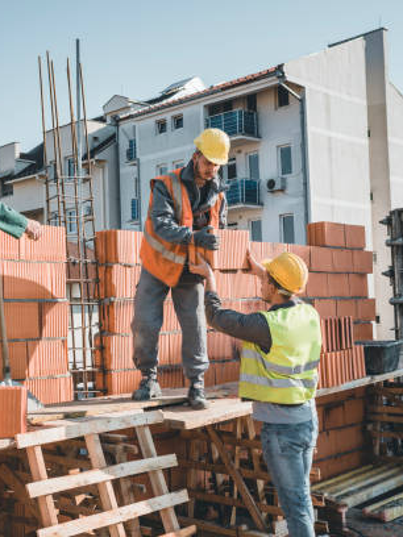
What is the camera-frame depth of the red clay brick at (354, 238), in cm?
866.4
